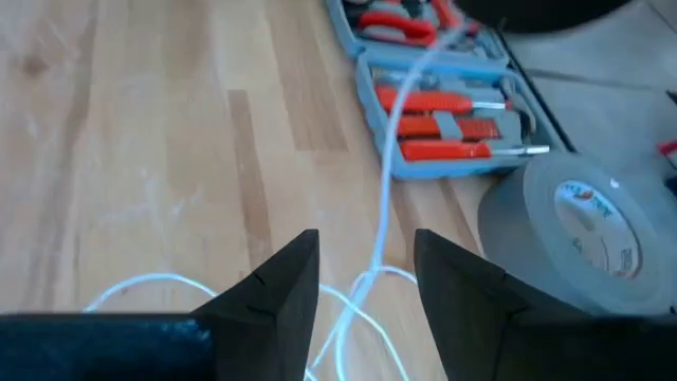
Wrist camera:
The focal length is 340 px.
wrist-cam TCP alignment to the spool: right by 6.1 inches, down by 2.7 inches
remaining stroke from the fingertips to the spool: 4.2 inches
